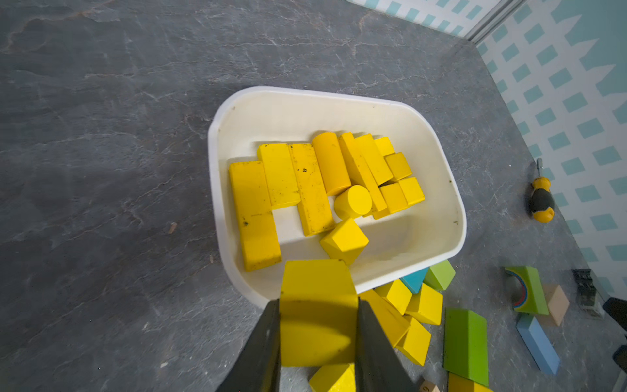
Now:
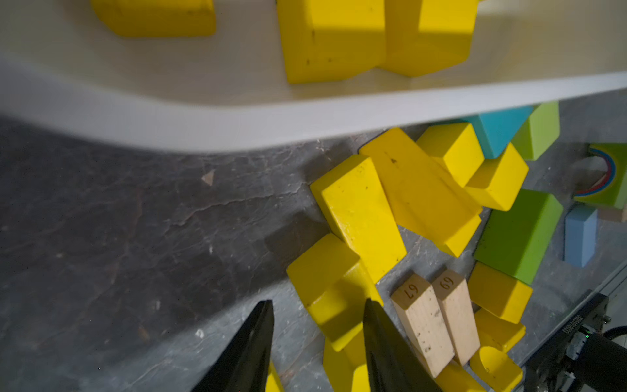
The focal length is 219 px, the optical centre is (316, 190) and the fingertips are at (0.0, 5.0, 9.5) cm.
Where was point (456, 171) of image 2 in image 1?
[397, 304]
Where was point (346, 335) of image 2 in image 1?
out of view
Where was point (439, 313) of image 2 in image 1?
out of view
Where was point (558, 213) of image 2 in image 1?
[484, 324]
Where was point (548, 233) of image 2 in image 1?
[482, 339]
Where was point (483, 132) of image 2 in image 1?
[405, 281]
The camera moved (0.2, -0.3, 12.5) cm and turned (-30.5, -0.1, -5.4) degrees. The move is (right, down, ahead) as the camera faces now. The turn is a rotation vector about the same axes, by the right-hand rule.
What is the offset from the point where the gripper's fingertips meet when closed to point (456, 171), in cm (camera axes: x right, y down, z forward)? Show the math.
In image 1: (397, 304)
Lens distortion: small
Without the rotation = (397, 304) rotated by (30.5, 0.1, 5.4) degrees = (383, 185)
Parallax in x = 383 - 456 = -73 px
Pixels from centre = 383 - 316 = 67 px
Depth = (focal length * move right - pixels from centre * move ahead) / parallax = (219 * 0.2 - 67 * 12.5) / (-73) = (43.8 - 837.5) / (-73) = -793.7 / (-73) = 10.9 cm
Right of the camera = (x - centre x) * depth / focal length = (456 - 316) * 10.9 / 219 = 7.0 cm
Down from the camera = (y - centre y) * depth / focal length = (171 - 190) * 10.9 / 219 = -0.9 cm
Offset = (right, down, depth) - fingertips = (7.0, -0.9, 10.9) - (0.0, 5.0, 9.5) = (7.0, -5.9, 1.4) cm
Is that point where the fingertips would close? no
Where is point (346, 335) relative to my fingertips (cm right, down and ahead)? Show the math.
In image 1: out of view, so can't triangulate
Depth: about 9.5 cm
Right of the camera: about 1.3 cm
Down from the camera: about 5.9 cm
Offset = (right, down, depth) - fingertips = (1.3, 5.9, 9.5) - (0.0, 5.0, 9.5) = (1.3, 0.9, 0.0) cm
Is that point where the fingertips would close? yes
